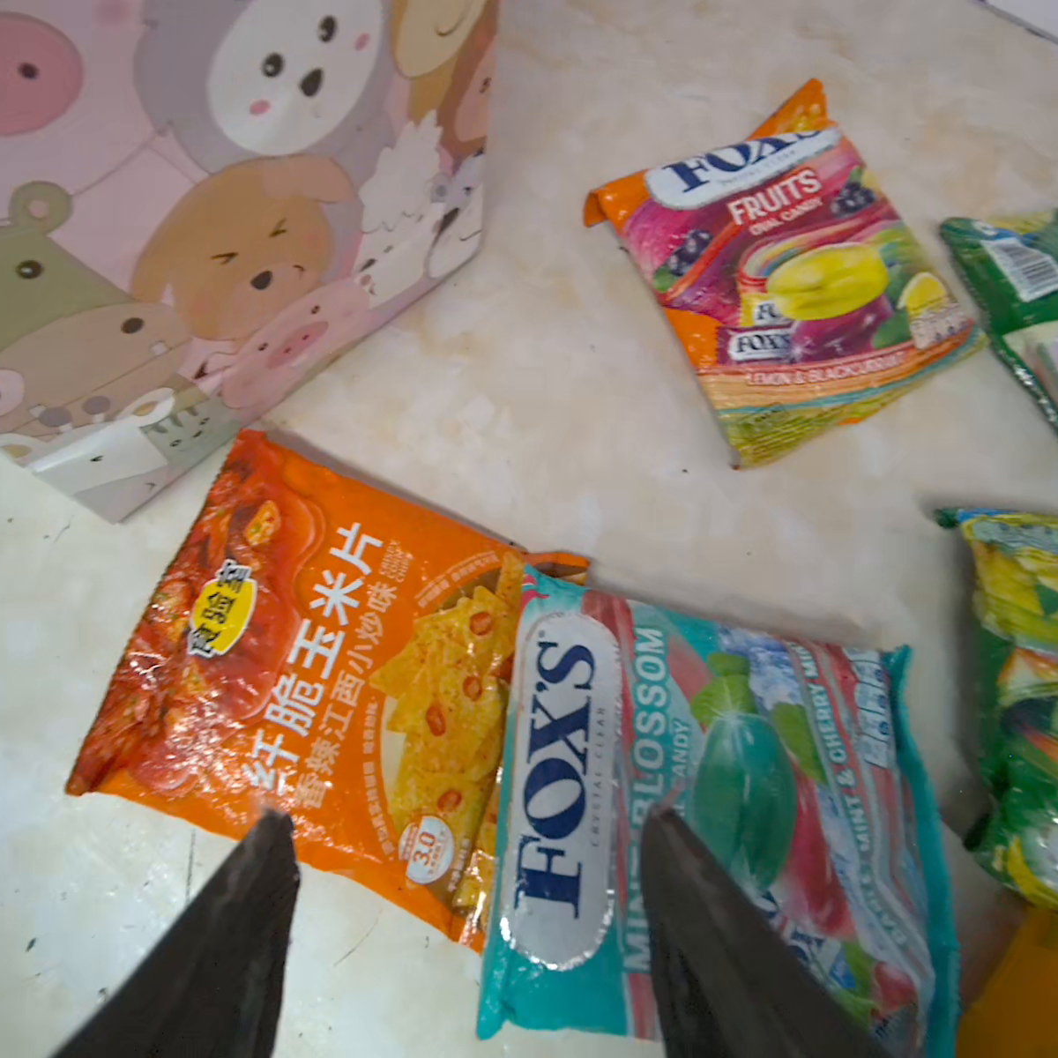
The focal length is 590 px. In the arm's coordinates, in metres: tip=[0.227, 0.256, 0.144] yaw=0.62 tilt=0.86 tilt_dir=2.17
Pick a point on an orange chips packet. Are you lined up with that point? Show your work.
Orange chips packet: pixel (318, 661)
Going straight down, the gripper lands at: (458, 807)
Error right in the picture ≈ -0.051 m
Error up in the picture ≈ 0.044 m
Picture right, in the arm's axes = (cos(yaw), sin(yaw)) = (cos(0.62), sin(0.62)) = (0.814, 0.581)
Picture up, in the arm's axes = (-sin(yaw), cos(yaw)) = (-0.581, 0.814)
Move = error right × picture right + error up × picture up = -0.051 × (0.814, 0.581) + 0.044 × (-0.581, 0.814) = (-0.067, 0.006) m
Target = tip + move = (0.227, 0.256) + (-0.067, 0.006) = (0.160, 0.262) m
Length of the move = √((-0.067)² + 0.006²) = 0.067 m
Lined up (within 0.02 m)? 0.067 ≥ 0.02, so no
